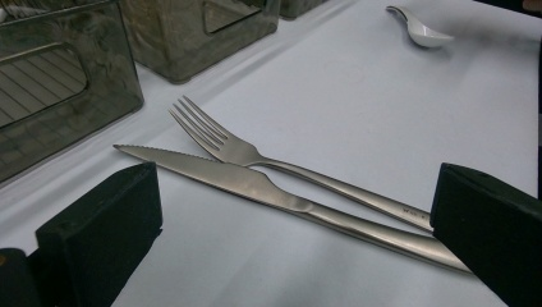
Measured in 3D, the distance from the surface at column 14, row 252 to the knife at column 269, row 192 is 128 millimeters.
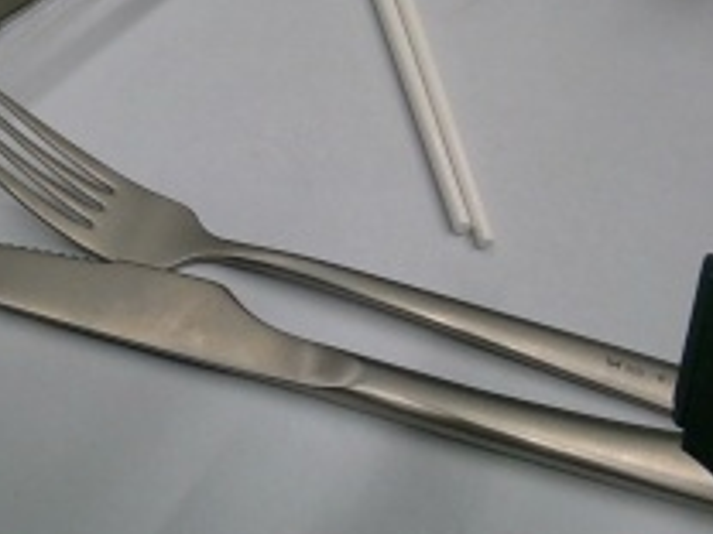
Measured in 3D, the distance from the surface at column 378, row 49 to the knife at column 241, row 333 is 115 millimeters.
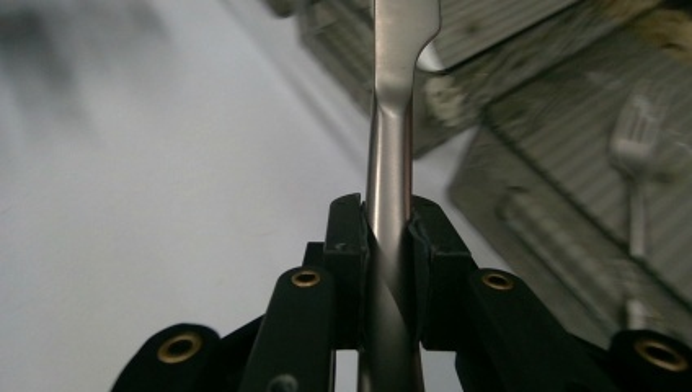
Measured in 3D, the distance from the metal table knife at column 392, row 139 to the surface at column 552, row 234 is 96 millimeters.
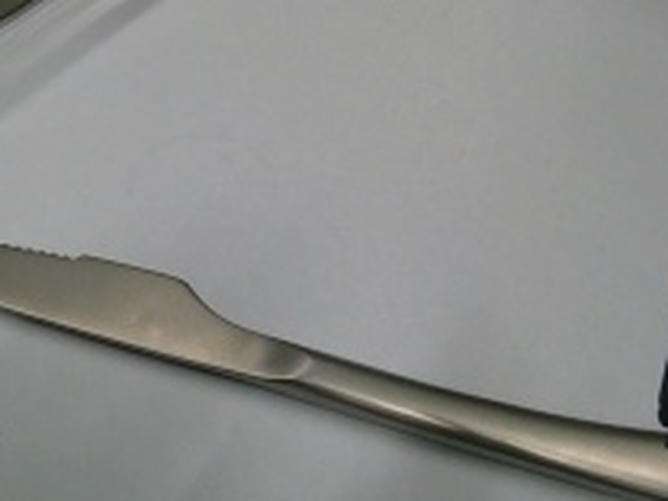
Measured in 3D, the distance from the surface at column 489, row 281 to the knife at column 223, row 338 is 70 millimeters.
